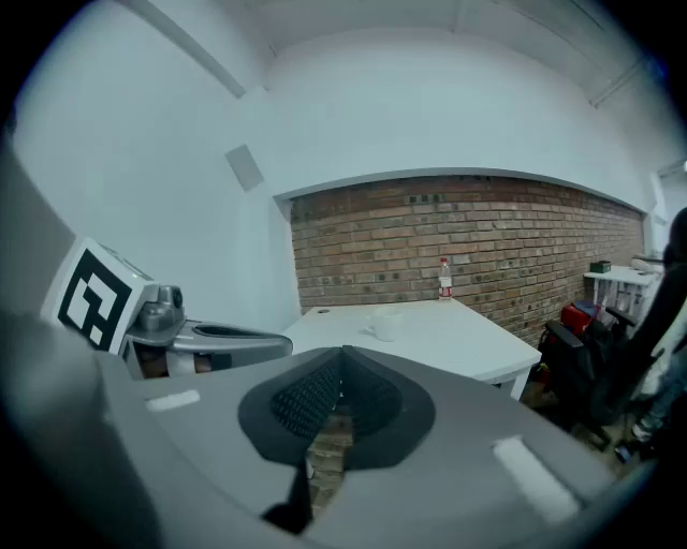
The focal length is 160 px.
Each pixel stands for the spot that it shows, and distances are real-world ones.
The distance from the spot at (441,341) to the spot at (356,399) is 462 mm.
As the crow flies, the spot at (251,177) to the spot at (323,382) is 1001 mm.
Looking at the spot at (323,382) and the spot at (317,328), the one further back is the spot at (317,328).
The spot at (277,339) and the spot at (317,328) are 559 mm apart.
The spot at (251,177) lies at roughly 739 mm from the camera.
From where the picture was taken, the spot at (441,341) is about 422 mm away.
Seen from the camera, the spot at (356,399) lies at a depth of 85 mm.
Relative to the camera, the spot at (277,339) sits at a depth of 135 mm.
